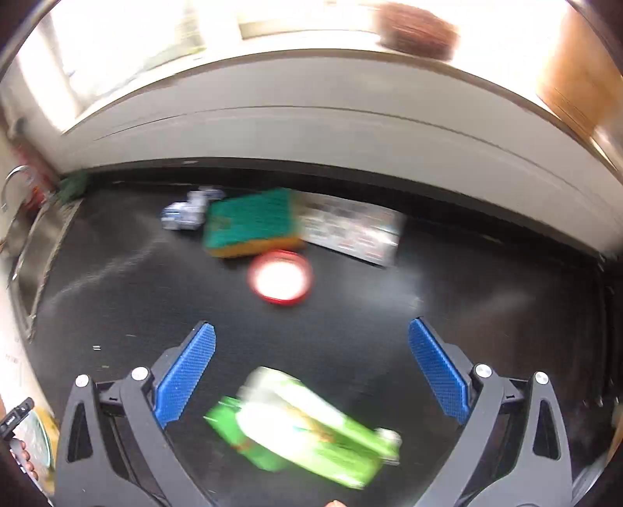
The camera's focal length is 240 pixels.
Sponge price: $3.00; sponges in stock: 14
Which one's nearer, the counter at pixel (x=117, y=293) or pixel (x=125, y=212)?

counter at pixel (x=117, y=293)

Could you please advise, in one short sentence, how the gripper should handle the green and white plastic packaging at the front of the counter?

Grip it gently around the middle, as the soft plastic may crumple or slip.

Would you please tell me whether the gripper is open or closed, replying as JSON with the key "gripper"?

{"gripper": "open"}

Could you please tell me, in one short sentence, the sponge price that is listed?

The listed sponge price is $3.00.

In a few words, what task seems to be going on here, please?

Clearing items off a counter

